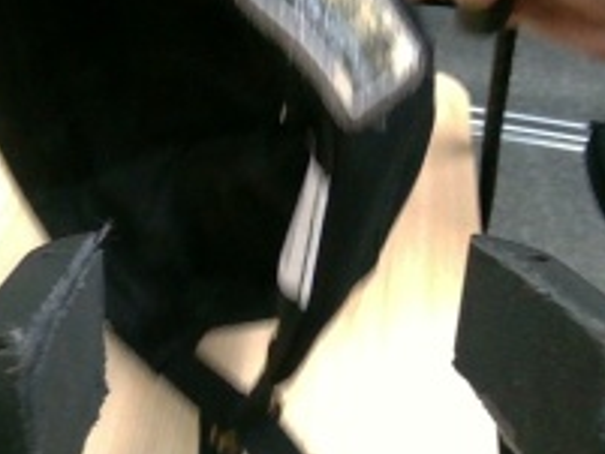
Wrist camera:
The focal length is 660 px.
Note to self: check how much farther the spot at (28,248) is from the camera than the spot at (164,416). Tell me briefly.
That's about 0.044m.
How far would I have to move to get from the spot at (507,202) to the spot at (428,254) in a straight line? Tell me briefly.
Just about 1.018m.
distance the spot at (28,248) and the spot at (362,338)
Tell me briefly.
Around 0.176m.
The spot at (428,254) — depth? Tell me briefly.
The depth is 0.358m.
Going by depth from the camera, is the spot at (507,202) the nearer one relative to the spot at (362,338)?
no
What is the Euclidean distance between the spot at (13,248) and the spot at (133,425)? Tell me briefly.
That's roughly 0.118m.
